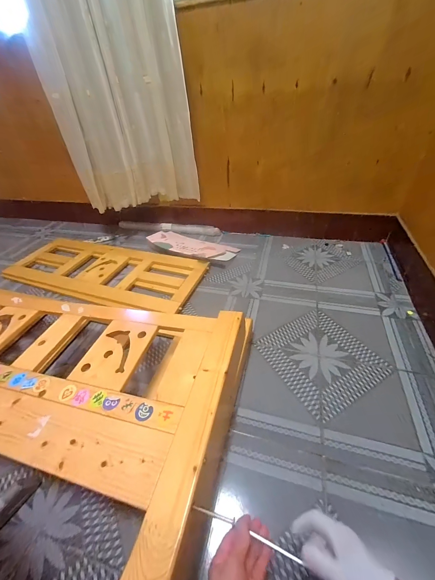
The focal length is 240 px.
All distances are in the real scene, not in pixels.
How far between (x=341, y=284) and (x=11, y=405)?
1.21 meters

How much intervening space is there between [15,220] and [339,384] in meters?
2.31

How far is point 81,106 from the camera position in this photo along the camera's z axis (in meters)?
1.03

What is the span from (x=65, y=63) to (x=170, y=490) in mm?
1441

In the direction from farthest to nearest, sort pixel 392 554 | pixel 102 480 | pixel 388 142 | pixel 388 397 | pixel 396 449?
pixel 388 142, pixel 388 397, pixel 396 449, pixel 392 554, pixel 102 480

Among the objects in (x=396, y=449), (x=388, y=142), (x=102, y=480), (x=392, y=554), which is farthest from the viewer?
(x=388, y=142)

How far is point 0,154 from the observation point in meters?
1.60

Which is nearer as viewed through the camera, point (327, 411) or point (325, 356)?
point (327, 411)

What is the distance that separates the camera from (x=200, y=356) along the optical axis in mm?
602

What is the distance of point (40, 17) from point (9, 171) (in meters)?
1.15

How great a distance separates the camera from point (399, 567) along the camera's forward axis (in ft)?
1.53

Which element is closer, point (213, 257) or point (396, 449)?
point (396, 449)

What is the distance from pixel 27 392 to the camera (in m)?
0.58

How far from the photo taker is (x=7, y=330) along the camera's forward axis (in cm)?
77.7

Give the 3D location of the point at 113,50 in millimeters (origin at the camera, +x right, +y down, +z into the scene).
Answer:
(-407, -935, 934)

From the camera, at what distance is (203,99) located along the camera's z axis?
1055 mm

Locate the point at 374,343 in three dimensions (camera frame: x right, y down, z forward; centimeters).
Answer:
(56.1, 19.1, 85.3)

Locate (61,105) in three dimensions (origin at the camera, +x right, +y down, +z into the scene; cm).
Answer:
(-67.1, -79.8, 103.4)

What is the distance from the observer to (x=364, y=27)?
82.7 cm

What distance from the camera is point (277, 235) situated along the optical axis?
1.40 meters

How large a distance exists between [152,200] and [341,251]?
3.588ft

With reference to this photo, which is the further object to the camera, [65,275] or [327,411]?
[65,275]

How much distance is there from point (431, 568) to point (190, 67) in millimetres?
1629
